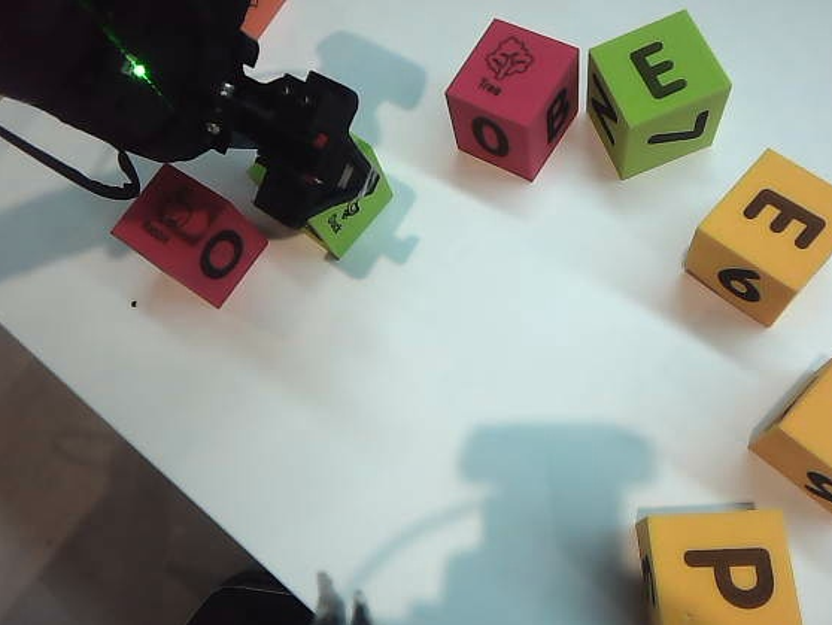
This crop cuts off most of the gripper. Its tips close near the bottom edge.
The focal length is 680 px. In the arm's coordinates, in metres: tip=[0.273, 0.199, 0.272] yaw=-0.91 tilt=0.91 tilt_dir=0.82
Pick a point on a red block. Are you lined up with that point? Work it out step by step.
Red block: pixel (512, 96)
Spot straight below the gripper: (500, 608)
Gap right in the picture ≈ 0.017 m
Gap up in the picture ≈ 0.244 m
Picture right, in the arm's axes = (cos(yaw), sin(yaw)) = (cos(-0.91), sin(-0.91)) = (0.614, -0.790)
Picture up, in the arm's axes = (-sin(yaw), cos(yaw)) = (0.790, 0.614)
Move = gap right · picture right + gap up · picture up = 0.017 · (0.614, -0.790) + 0.244 · (0.790, 0.614) = (0.203, 0.136) m
Goal = tip + move = (0.273, 0.199) + (0.203, 0.136) = (0.476, 0.335) m
Distance to move = √(0.203² + 0.136²) = 0.244 m
Lined up (within 0.02 m)? 0.244 ≥ 0.02, so no
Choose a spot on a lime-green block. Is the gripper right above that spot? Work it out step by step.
Lime-green block: pixel (658, 82)
Spot straight below the gripper: (500, 608)
Gap right in the picture ≈ 0.087 m
Gap up in the picture ≈ 0.241 m
Picture right, in the arm's axes = (cos(yaw), sin(yaw)) = (cos(-0.91), sin(-0.91)) = (0.614, -0.790)
Picture up, in the arm's axes = (-sin(yaw), cos(yaw)) = (0.790, 0.614)
Move = gap right · picture right + gap up · picture up = 0.087 · (0.614, -0.790) + 0.241 · (0.790, 0.614) = (0.244, 0.079) m
Goal = tip + move = (0.273, 0.199) + (0.244, 0.079) = (0.517, 0.278) m
Distance to move = √(0.244² + 0.079²) = 0.256 m
Lined up (within 0.02 m)? 0.256 ≥ 0.02, so no
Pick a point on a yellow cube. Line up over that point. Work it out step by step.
Yellow cube: pixel (780, 223)
Spot straight below the gripper: (500, 608)
Gap right in the picture ≈ 0.130 m
Gap up in the picture ≈ 0.161 m
Picture right, in the arm's axes = (cos(yaw), sin(yaw)) = (cos(-0.91), sin(-0.91)) = (0.614, -0.790)
Picture up, in the arm's axes = (-sin(yaw), cos(yaw)) = (0.790, 0.614)
Move = gap right · picture right + gap up · picture up = 0.130 · (0.614, -0.790) + 0.161 · (0.790, 0.614) = (0.207, -0.004) m
Goal = tip + move = (0.273, 0.199) + (0.207, -0.004) = (0.480, 0.195) m
Distance to move = √(0.207² + (-0.004)²) = 0.207 m
Lined up already (within 0.02 m)? 0.207 ≥ 0.02, so no
